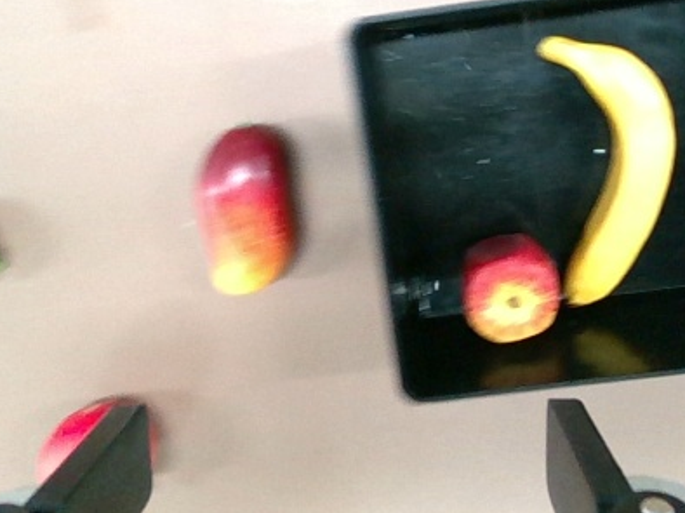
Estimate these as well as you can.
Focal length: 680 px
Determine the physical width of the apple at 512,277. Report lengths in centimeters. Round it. Roughly 7 cm.
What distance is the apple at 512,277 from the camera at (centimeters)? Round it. Roughly 45 cm.
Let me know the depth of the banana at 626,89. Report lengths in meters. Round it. Roughly 0.44 m.
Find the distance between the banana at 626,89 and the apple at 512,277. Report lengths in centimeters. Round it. Roughly 14 cm.
